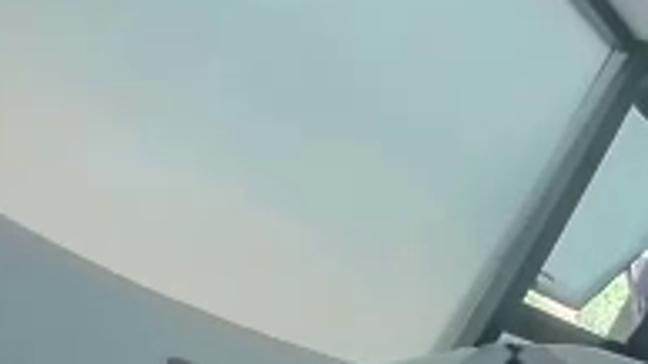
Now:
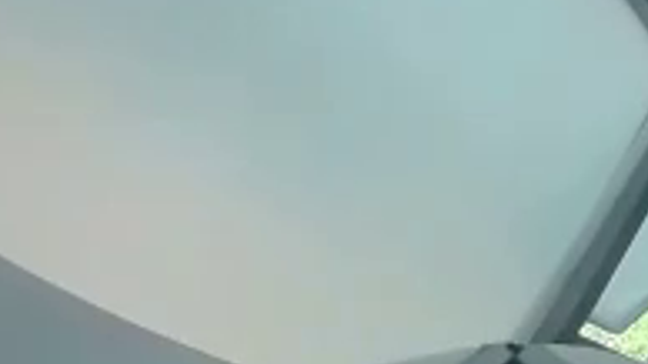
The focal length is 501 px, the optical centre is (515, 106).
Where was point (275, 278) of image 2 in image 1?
[236, 246]
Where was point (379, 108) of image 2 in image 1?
[325, 92]
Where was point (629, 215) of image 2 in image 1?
[568, 190]
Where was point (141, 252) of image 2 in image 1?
[117, 221]
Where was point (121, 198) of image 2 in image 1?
[99, 174]
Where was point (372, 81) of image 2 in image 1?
[318, 68]
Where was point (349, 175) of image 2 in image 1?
[300, 152]
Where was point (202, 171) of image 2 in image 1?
[168, 150]
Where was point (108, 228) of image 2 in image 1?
[88, 200]
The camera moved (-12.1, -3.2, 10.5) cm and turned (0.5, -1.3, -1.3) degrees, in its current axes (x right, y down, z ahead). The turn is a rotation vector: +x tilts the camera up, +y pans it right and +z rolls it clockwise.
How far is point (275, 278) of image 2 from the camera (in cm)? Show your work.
Match in image 1: (236, 246)
Lens distortion: too large to triangulate
Estimated depth: about 84.8 cm
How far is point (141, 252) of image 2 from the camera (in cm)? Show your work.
Match in image 1: (117, 221)
Lens distortion: too large to triangulate
Estimated depth: about 69.9 cm
